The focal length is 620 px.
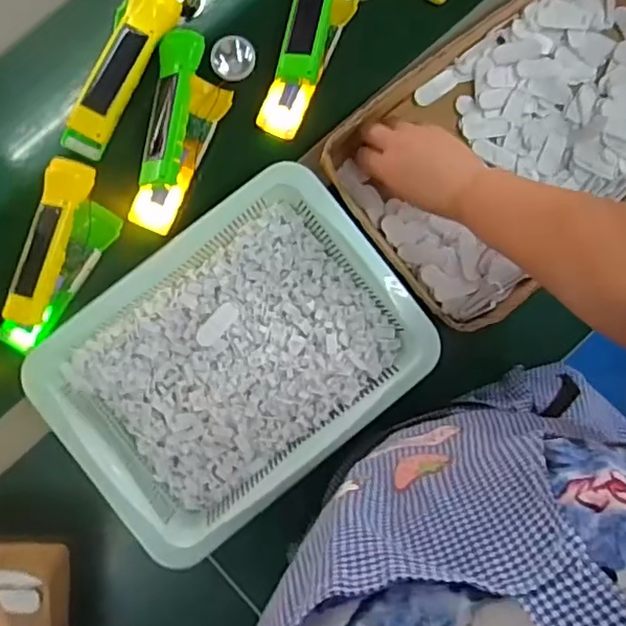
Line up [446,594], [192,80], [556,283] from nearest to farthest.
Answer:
[446,594], [556,283], [192,80]

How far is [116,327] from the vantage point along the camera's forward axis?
1.945ft

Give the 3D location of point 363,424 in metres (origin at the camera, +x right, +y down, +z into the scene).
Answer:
(0.046, 0.099, 0.579)

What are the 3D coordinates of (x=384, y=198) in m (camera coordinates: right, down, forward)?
(0.074, -0.122, 0.639)

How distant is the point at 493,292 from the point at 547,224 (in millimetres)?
162

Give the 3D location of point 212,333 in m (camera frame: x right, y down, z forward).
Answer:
(-0.099, 0.018, 0.615)

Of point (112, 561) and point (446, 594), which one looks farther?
point (112, 561)

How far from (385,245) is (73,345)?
31.6cm

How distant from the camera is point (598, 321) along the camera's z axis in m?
0.423

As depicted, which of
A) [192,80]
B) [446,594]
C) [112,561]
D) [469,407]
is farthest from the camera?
[112,561]

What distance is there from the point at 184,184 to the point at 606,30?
49.1 cm

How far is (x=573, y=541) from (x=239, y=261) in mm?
415

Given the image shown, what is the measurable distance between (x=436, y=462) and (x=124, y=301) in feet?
1.079

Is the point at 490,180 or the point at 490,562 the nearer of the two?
the point at 490,562

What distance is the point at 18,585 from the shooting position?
2.091ft

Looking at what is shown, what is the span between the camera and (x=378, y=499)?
386 millimetres

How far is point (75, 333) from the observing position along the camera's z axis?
1.879ft

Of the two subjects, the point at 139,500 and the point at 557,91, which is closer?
the point at 139,500

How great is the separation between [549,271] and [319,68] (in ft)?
1.046

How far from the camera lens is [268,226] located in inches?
24.01

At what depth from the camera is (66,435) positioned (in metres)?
0.556

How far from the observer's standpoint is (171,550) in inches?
22.25

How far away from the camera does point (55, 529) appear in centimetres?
69.4
